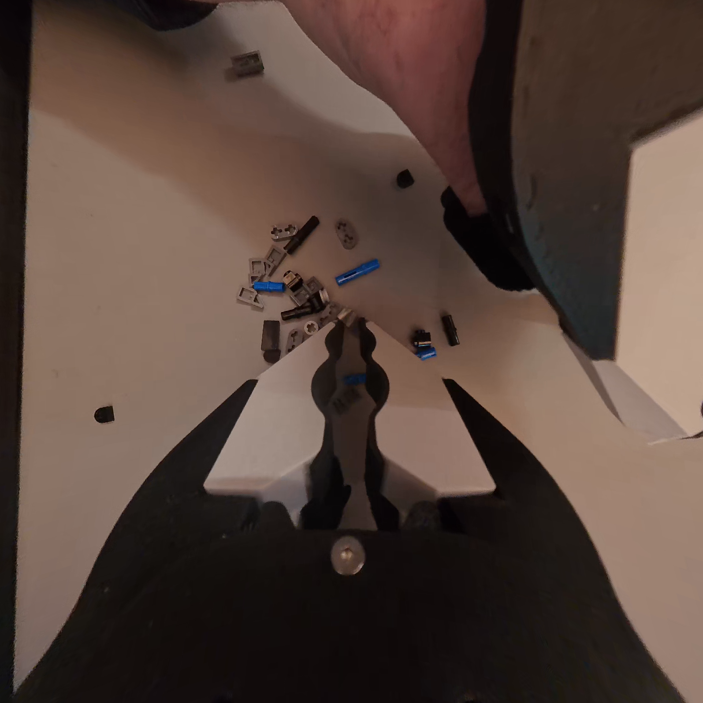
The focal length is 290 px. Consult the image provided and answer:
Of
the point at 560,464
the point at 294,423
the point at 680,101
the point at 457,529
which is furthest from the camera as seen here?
the point at 560,464

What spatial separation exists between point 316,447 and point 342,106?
0.594 feet

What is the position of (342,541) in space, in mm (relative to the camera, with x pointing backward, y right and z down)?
(-52, -2, 33)

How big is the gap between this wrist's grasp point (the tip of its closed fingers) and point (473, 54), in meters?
0.11

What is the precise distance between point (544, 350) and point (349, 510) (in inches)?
5.16

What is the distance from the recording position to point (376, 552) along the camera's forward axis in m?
0.05

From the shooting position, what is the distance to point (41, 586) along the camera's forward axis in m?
0.15

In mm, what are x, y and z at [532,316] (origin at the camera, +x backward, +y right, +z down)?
(-156, 96, -18)

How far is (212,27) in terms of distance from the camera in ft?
0.54

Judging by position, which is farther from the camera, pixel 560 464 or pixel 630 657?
pixel 560 464

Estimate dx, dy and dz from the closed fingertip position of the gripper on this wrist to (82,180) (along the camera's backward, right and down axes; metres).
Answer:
(-0.007, -0.146, -0.078)

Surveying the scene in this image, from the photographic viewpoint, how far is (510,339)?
0.509 ft

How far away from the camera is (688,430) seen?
0.08 metres

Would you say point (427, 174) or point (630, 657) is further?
point (427, 174)

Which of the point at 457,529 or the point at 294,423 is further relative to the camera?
the point at 294,423

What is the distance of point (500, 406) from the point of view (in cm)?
15.3

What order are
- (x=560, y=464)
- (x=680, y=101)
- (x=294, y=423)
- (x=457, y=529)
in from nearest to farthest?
1. (x=680, y=101)
2. (x=457, y=529)
3. (x=294, y=423)
4. (x=560, y=464)

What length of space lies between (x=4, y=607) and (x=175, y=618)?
0.20 metres

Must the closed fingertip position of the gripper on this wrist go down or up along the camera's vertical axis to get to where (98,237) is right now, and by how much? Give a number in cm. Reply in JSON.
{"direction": "up", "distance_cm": 4.6}

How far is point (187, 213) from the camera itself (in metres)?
0.16

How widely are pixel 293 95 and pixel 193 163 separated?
2.59 inches

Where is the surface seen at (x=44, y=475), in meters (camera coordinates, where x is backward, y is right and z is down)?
(-0.151, -0.158, 0.063)

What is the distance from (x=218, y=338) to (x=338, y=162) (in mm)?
115

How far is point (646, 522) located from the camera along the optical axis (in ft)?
0.49

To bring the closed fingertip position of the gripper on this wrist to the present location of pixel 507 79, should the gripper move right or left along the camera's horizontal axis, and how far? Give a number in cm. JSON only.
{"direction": "right", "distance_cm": 1.8}

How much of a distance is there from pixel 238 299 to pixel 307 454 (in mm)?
113

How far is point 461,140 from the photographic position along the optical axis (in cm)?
5.7
